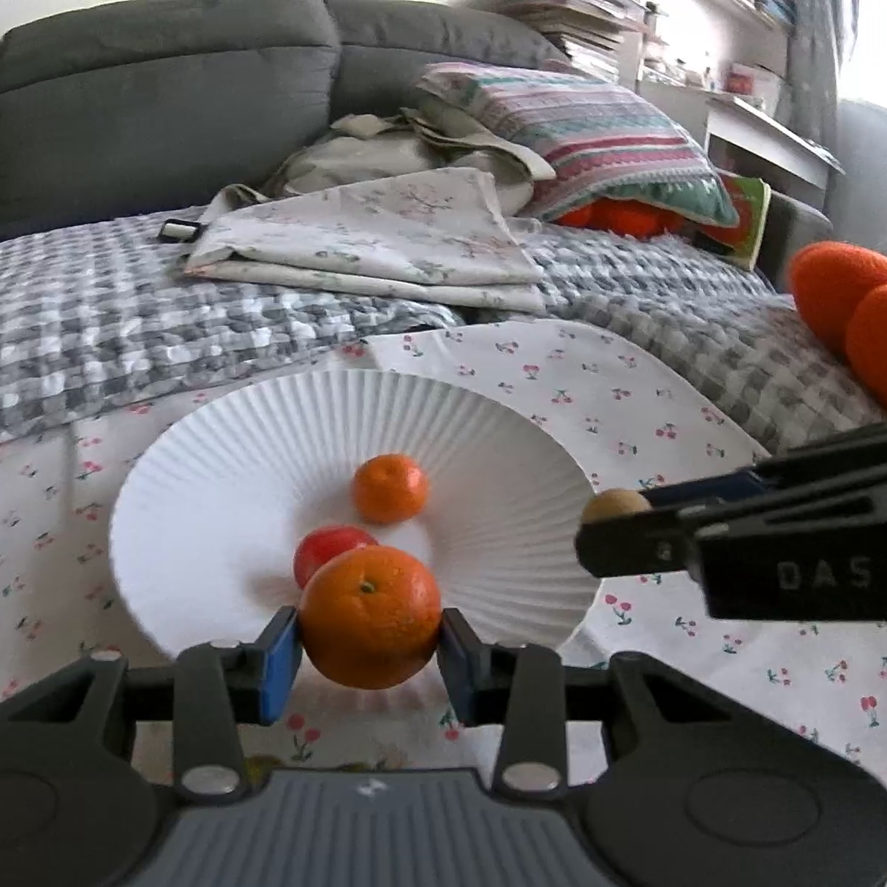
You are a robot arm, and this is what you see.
The Euclidean distance from the big orange at 371,608 to the striped pillow at 606,143 measures 65.6cm.
The distance between the lens and the striped pillow at 606,143 is 51.4cm.
From the image, the width of the big orange at 371,608 is estimated at 3.5cm.
Out of the white ribbed plate at 216,506 and the big orange at 371,608, the one further from the camera is the white ribbed plate.
